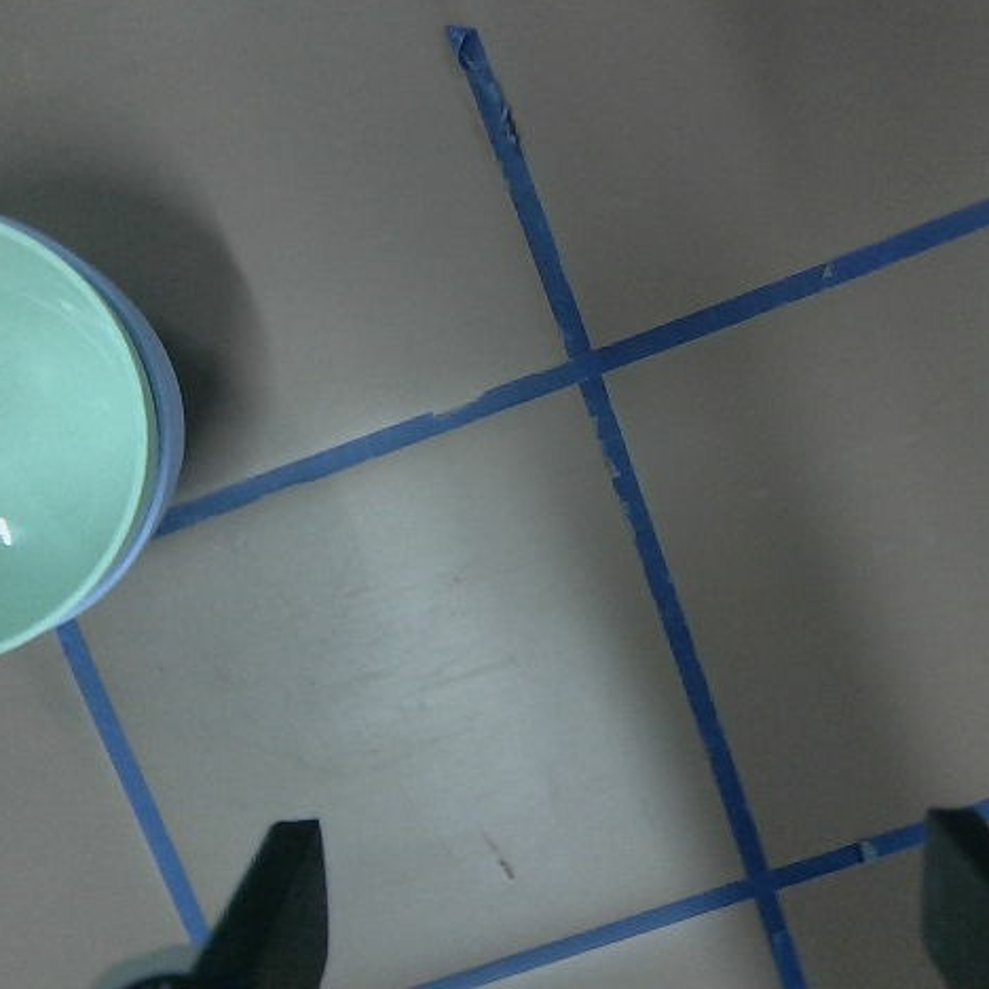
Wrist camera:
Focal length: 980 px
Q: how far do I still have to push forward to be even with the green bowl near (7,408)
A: about 22.7 centimeters
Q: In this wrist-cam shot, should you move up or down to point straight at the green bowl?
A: up
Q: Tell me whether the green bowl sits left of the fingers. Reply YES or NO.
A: YES
